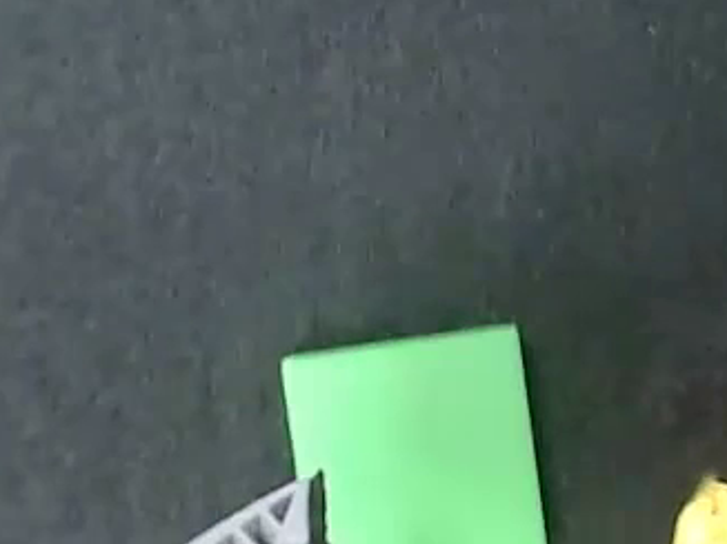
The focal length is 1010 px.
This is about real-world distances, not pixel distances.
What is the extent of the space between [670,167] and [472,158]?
0.094 feet

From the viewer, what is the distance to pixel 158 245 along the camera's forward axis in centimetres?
15.0

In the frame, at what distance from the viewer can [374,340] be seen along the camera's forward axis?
148 mm

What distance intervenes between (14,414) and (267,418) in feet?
0.121

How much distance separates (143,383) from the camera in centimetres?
14.8

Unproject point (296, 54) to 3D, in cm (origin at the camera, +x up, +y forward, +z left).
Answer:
(3.2, 15.3, 1.0)

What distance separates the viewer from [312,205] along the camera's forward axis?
15.1cm

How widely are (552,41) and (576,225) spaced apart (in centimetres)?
2.7

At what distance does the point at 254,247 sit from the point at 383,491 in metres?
0.041

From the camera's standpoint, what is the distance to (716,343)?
145mm

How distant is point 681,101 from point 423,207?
0.040 meters

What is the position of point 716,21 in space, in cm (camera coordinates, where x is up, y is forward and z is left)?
(3.6, 15.1, -5.1)

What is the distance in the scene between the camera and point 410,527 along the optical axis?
144mm

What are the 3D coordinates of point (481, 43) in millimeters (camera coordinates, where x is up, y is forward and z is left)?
(34, 152, -17)

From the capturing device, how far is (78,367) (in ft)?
0.486

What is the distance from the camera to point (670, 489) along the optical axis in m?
0.145

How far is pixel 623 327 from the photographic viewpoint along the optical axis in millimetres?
146

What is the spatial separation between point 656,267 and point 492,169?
1.09 inches
